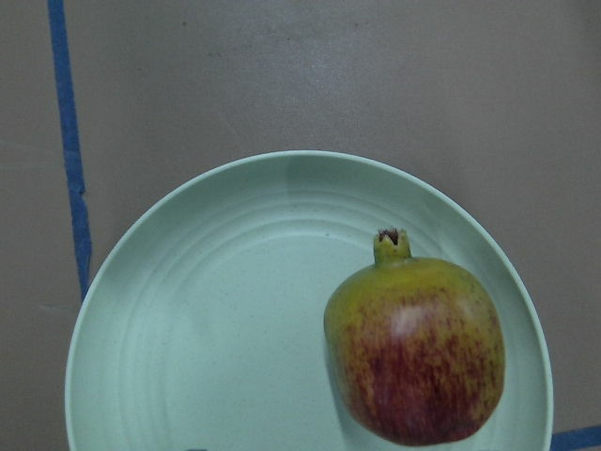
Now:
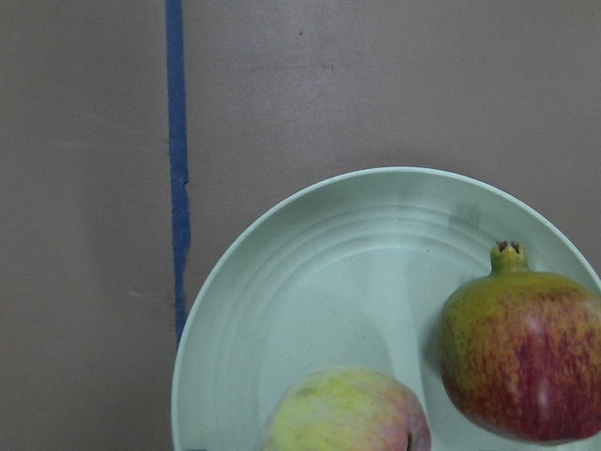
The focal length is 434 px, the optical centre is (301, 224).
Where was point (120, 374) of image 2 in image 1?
[36, 386]
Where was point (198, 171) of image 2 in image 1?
[92, 179]
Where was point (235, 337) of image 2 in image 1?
[133, 342]
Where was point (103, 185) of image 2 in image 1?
[4, 205]
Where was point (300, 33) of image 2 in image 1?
[182, 23]
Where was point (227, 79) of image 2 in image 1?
[113, 82]
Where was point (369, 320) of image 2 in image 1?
[270, 313]
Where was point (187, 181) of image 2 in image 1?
[84, 191]
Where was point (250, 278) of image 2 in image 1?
[140, 283]
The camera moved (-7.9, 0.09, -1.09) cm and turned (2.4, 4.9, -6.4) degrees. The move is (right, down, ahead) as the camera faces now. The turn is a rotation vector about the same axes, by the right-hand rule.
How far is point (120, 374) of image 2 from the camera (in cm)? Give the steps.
Same point in image 1: (36, 386)
Lens distortion: small
With the camera's turn undone = (36, 386) rotated by (-2.4, -4.9, 6.4) degrees = (-42, 382)
Shift in x = -42 - 120 = -162 px
Pixels from centre = -42 - 301 = -343 px
Depth = (focal length * move right - pixels from centre * move ahead) / shift = (434 * (-7.9) - (-343) * (-1.09)) / (-162) = (-3428.6 - 373.87) / (-162) = -3802.47 / (-162) = 23.5 cm
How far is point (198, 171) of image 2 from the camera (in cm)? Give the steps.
Same point in image 1: (92, 179)
Lens distortion: small
With the camera's turn undone = (92, 179) rotated by (-2.4, -4.9, 6.4) degrees = (51, 170)
Shift in x = 51 - 198 = -147 px
Pixels from centre = 51 - 301 = -250 px
Depth = (focal length * move right - pixels from centre * move ahead) / shift = (434 * (-7.9) - (-250) * (-1.09)) / (-147) = (-3428.6 - 272.5) / (-147) = -3701.1 / (-147) = 25.2 cm
